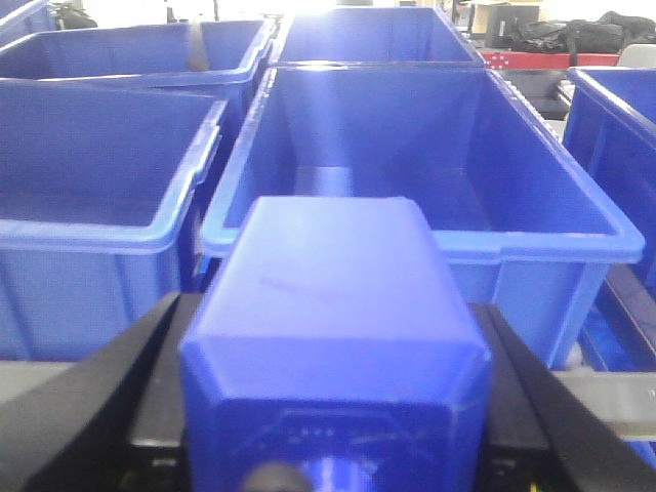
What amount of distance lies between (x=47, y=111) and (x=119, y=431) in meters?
0.705

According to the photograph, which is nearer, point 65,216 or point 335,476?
point 335,476

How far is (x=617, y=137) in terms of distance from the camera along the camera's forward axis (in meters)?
0.636

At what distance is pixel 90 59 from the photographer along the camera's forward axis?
0.963 meters

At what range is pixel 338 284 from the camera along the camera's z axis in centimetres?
8.6

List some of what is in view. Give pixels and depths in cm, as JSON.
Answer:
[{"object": "open bin", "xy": [420, 241], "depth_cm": 10.1}]

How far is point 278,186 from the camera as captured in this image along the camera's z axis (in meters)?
0.725

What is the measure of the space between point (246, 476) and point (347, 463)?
0.014 metres

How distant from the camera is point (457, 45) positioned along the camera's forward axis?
0.891 metres

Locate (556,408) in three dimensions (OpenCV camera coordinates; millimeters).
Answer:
(37, 29, 79)

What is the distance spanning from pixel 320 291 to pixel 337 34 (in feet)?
3.750

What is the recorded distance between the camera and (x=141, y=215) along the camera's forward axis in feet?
2.313

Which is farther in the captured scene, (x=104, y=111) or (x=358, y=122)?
(x=358, y=122)

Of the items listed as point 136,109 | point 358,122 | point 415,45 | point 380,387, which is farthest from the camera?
point 415,45

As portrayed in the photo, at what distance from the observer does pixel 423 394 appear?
66 millimetres

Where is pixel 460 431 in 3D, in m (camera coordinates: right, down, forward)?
(0.019, 0.028, 0.068)

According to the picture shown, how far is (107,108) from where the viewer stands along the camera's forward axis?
0.670 metres

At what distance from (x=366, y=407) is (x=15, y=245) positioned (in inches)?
16.26
